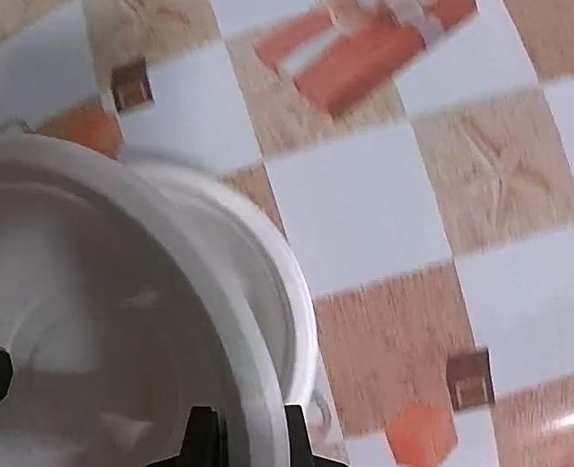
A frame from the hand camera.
Query: How far does the surface at x=85, y=286 sit from the surface at x=459, y=166? Report lengths in centimetres.
Result: 15.5 cm
Query: The surface at x=85, y=286 and the surface at x=446, y=3: which is further from the camera?
Result: the surface at x=446, y=3
Query: If I'm looking through this camera, how far away is the surface at x=312, y=88? Report lengths in centimetres.
Result: 21.2 cm
Query: camera to the surface at x=402, y=169 distance pls
Report lengths in centimetres.
Result: 20.6 cm
Query: How far is the surface at x=402, y=169 to the surface at x=312, y=88? Report lengths in centimetres.
Result: 5.2 cm
Query: Compare the depth of the surface at x=459, y=166 and the surface at x=41, y=300; which is closer to the camera?
Result: the surface at x=41, y=300
Query: How far into the scene is the surface at x=123, y=353, counting from the camera? Report lengths in centimetres.
Result: 13.1 cm
Query: In three-dimensional space, how far apart are the surface at x=123, y=353 and the surface at x=446, y=3? Report lengths in centimetres.
Result: 19.8 cm
